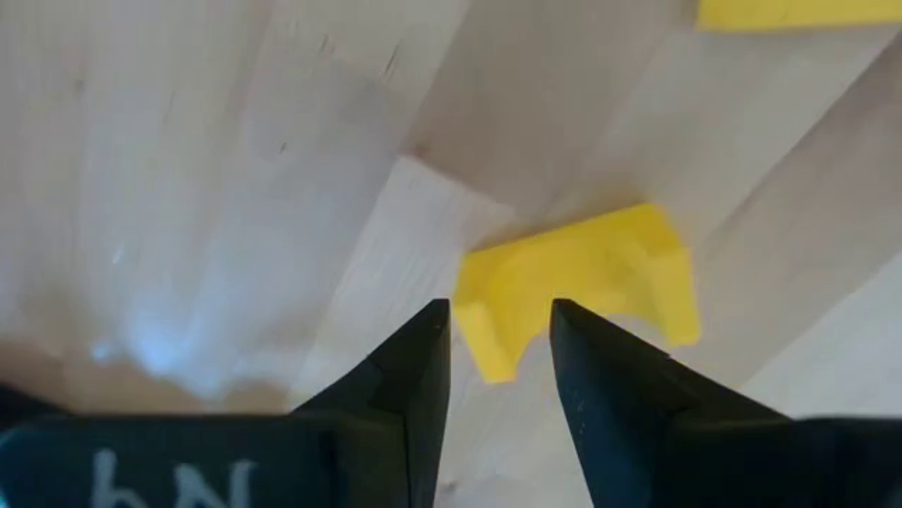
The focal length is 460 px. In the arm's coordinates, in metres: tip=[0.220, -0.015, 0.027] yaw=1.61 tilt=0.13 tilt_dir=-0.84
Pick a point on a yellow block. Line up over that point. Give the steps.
Yellow block: pixel (578, 288)
Where the gripper would land: (494, 269)
Error right in the image ≈ 0.025 m
Error up in the image ≈ -0.004 m
Image right, in the arm's axes = (cos(yaw), sin(yaw)) = (cos(1.61), sin(1.61)) = (-0.039, 0.999)
Image up, in the arm's axes = (-sin(yaw), cos(yaw)) = (-0.999, -0.039)
Move = error right * image right + error up * image up = 0.025 * (-0.039, 0.999) + (-0.004) * (-0.999, -0.039) = (0.003, 0.025) m
Target = tip + move = (0.220, -0.015) + (0.003, 0.025) = (0.223, 0.010) m
Length of the move = sqrt(0.003^2 + 0.025^2) = 0.025 m
Lined up to begin with (within 0.02 m)? 0.025 >= 0.02, so no
